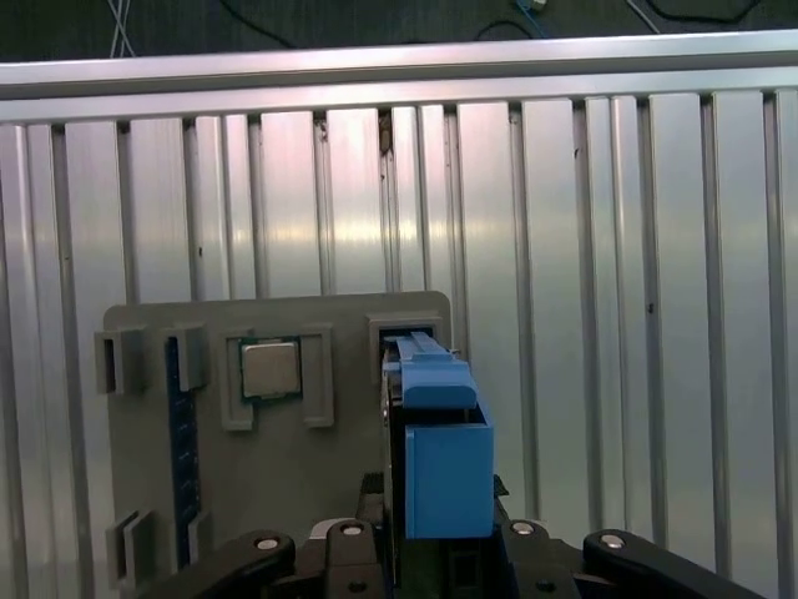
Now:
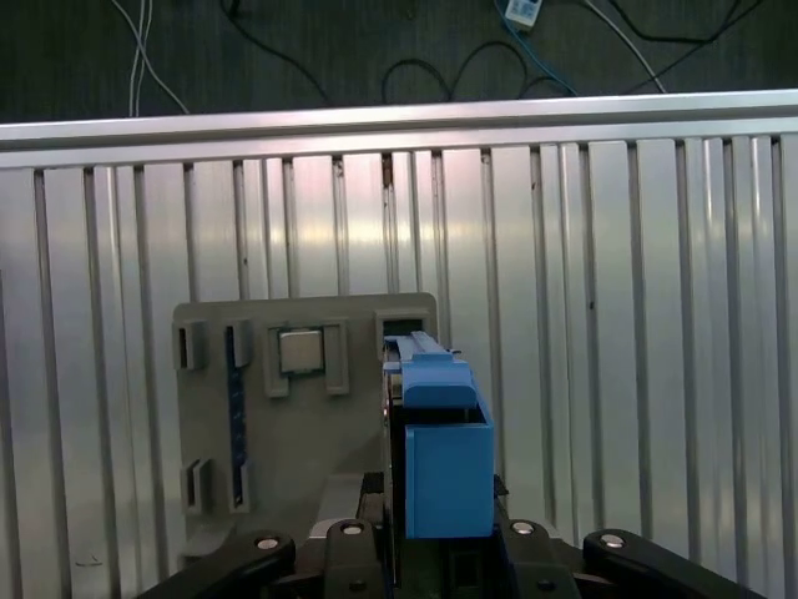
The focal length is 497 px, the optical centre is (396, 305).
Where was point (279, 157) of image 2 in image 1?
[244, 114]
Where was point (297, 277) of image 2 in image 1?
[267, 273]
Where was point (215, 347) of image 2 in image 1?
[157, 365]
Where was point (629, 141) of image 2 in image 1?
[702, 94]
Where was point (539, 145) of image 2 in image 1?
[584, 98]
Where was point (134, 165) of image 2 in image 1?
[52, 123]
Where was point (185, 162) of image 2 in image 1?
[119, 121]
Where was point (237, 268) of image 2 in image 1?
[189, 262]
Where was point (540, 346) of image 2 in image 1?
[585, 362]
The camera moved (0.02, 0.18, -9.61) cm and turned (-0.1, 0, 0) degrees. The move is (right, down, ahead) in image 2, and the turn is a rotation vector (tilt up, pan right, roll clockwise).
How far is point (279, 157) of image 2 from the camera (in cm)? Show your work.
Same point in image 1: (244, 114)
Lens distortion: small
With the camera's turn undone = (244, 114) rotated by (0.1, 0, 0) degrees = (244, 113)
Disparity in y = 113 - 157 = -44 px
Pixels from centre = 113 - 305 = -192 px
Depth = (focal length * move down - pixels from centre * move ahead) / disparity = (497 * 0.18 - (-192) * (-9.61)) / (-44) = (89.46 - 1845.12) / (-44) = -1755.66 / (-44) = 39.9 cm
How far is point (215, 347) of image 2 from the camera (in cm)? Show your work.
Same point in image 1: (157, 365)
Lens distortion: small
With the camera's turn undone = (157, 365) rotated by (0.1, 0, 0) degrees = (157, 364)
Disparity in x = 157 - 215 = -58 px
Pixels from centre = 157 - 396 = -239 px
Depth = (focal length * move right - pixels from centre * move ahead) / disparity = (497 * 0.02 - (-239) * (-9.61)) / (-58) = (9.94 - 2296.79) / (-58) = -2286.85 / (-58) = 39.4 cm
